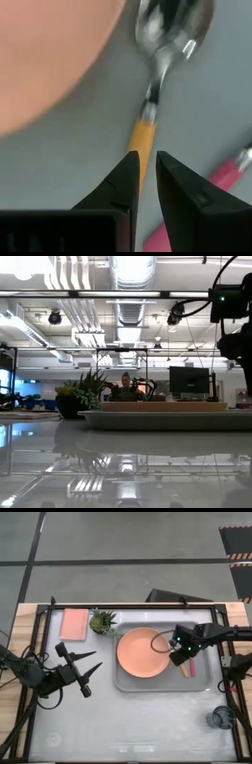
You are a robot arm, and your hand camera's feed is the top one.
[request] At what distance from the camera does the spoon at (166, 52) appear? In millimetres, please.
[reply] ~143 mm
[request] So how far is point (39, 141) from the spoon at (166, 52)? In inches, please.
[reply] ~4.4 in
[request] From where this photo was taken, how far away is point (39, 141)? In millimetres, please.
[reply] ~170 mm
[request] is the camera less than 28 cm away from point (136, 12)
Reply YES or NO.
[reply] YES
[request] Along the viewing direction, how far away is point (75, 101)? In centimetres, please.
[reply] ~15.9 cm
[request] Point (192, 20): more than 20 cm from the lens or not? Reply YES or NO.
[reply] NO
